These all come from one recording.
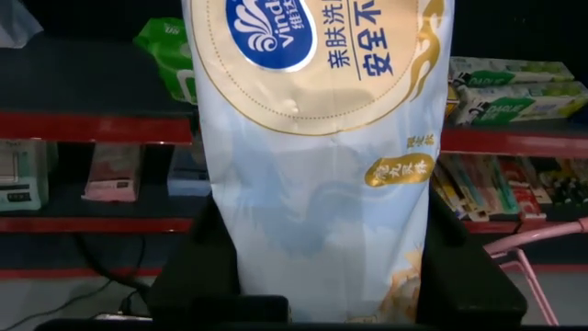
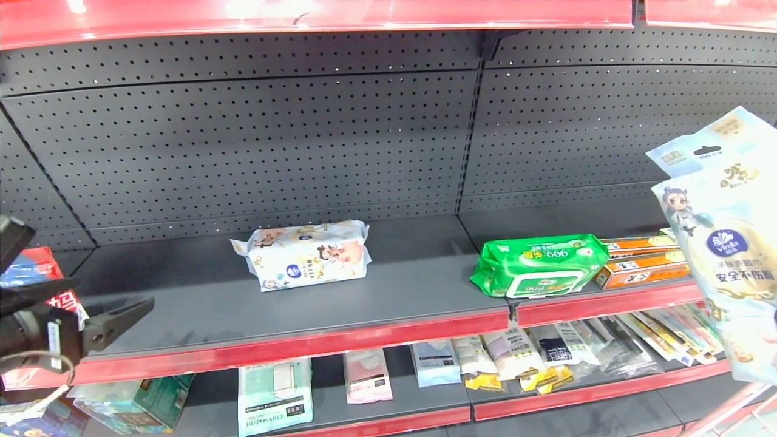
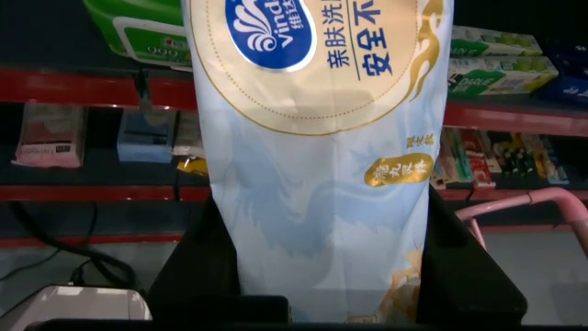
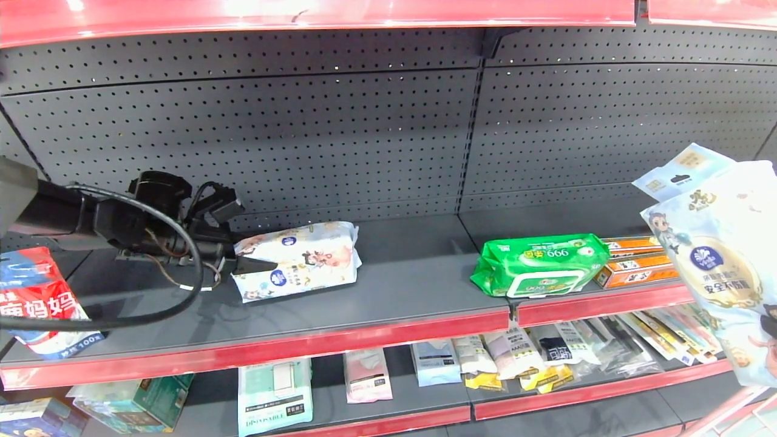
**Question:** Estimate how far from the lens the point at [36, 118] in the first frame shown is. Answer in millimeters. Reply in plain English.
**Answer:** The camera is 409 millimetres from the point at [36, 118] in the first frame shown.

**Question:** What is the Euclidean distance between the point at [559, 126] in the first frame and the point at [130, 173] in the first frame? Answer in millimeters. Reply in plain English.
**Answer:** That's roughly 906 millimetres.

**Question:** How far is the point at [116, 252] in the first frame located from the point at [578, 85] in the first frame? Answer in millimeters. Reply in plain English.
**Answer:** That's roughly 1324 millimetres.

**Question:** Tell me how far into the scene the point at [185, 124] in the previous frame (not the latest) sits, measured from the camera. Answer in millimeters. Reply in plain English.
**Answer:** 762 millimetres, roughly.

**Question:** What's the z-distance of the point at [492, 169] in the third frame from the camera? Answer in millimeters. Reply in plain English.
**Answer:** The camera is 955 millimetres from the point at [492, 169] in the third frame.

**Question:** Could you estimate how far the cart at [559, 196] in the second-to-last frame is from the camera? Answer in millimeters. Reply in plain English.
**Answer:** Close to 509 millimetres.

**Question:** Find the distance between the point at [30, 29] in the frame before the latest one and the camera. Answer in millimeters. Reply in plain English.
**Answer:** 351 millimetres or so.

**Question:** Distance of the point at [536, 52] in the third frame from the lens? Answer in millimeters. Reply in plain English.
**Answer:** About 477 millimetres.

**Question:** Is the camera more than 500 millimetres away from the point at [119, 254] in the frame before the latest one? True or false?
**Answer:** true

